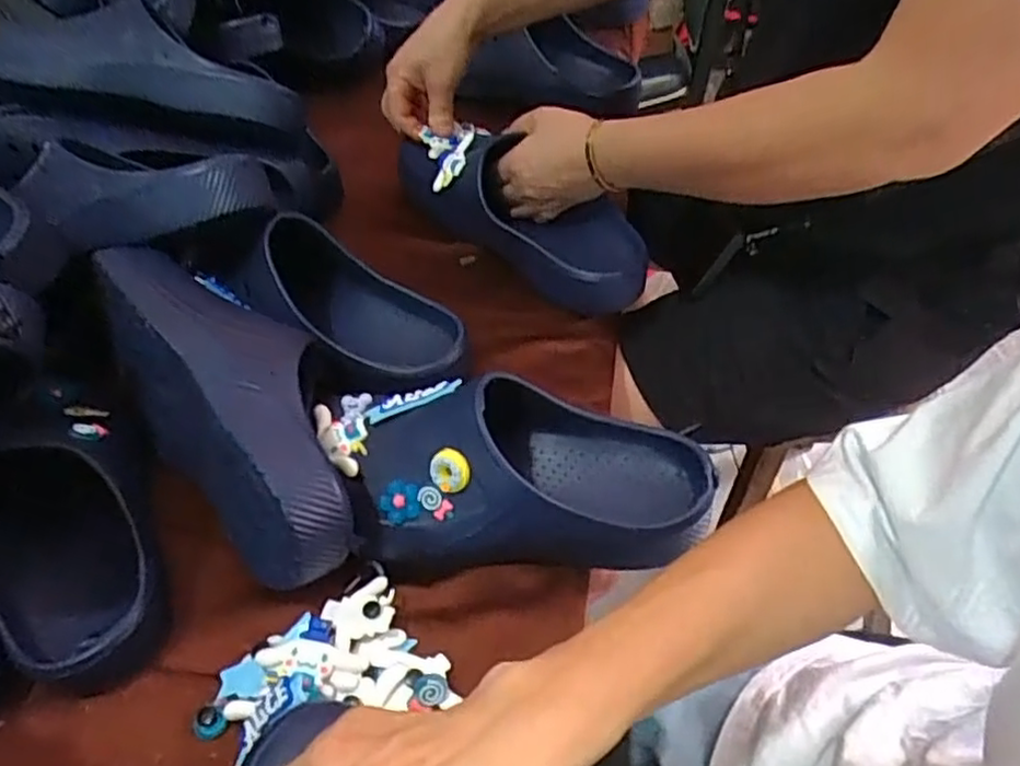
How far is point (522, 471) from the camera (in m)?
0.404
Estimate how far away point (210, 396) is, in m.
0.427
